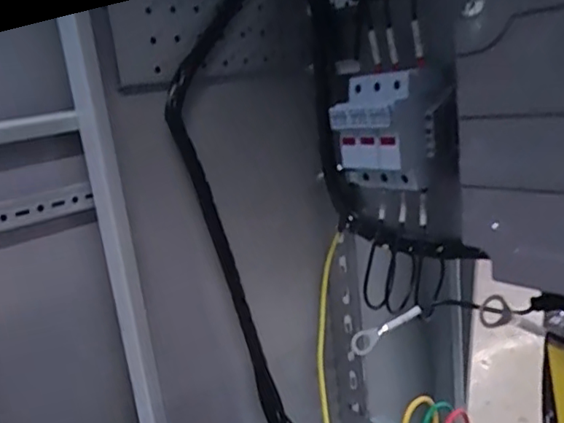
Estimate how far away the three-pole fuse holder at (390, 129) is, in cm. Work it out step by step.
Opposite edges: (389, 71), (390, 190)
True size ≈ 8.1 cm
Size in the image = √((390 - 389)² + (190 - 71)²) = 119 px
Focal length ≈ 580 px
Depth = focal length × true size / size in the image = 580 × 8.1 / 119 = 39.5 cm
